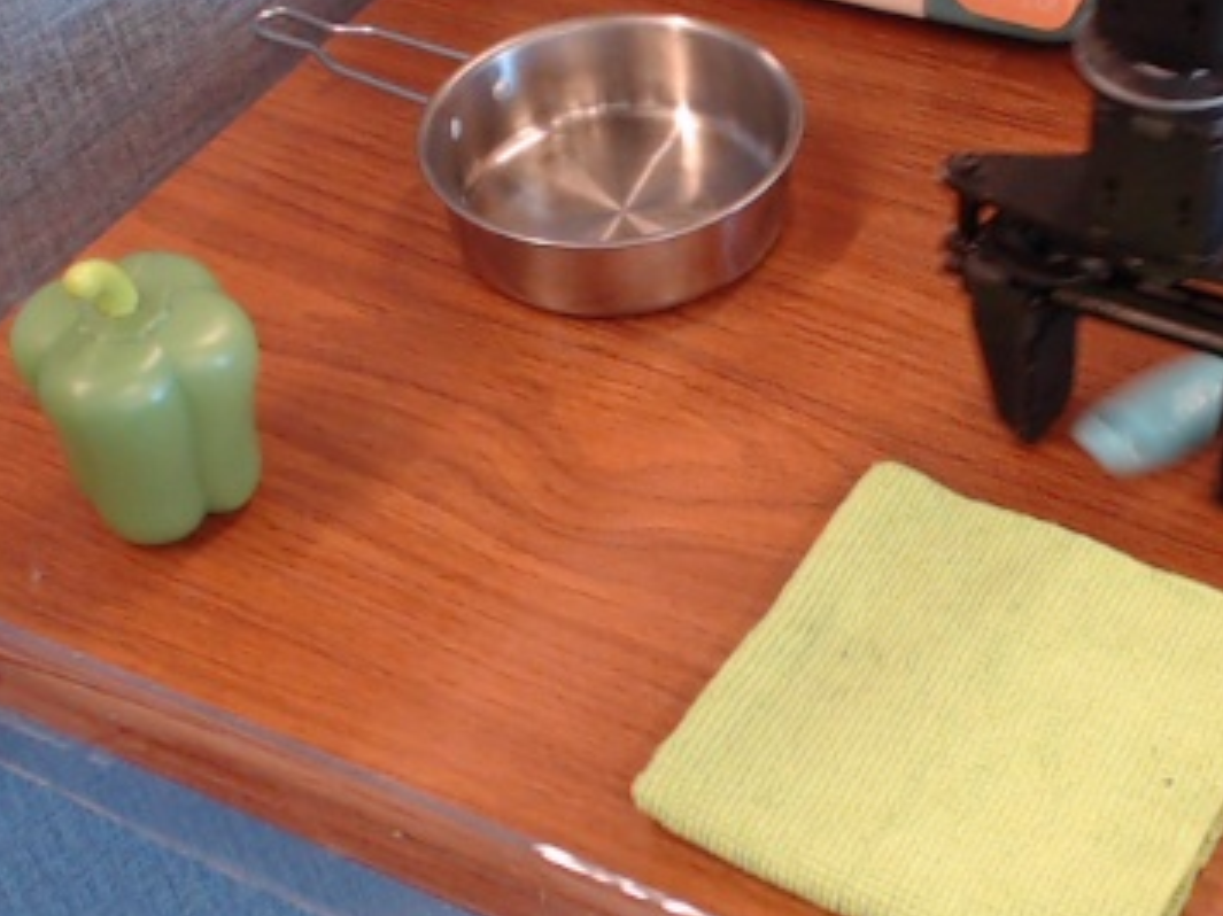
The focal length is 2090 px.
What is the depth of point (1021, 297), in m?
0.462
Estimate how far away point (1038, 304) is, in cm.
46.5
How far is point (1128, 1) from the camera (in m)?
0.402
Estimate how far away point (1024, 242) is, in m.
0.463
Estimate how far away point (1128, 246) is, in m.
0.442
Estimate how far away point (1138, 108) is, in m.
0.406
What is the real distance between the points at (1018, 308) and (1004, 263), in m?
0.011
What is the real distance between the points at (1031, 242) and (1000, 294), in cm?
1.3
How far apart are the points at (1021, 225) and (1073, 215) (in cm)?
1.9
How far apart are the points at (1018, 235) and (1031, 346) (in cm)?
2.6
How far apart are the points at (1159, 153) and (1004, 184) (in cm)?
4.7
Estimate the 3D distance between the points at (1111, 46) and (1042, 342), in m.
0.087
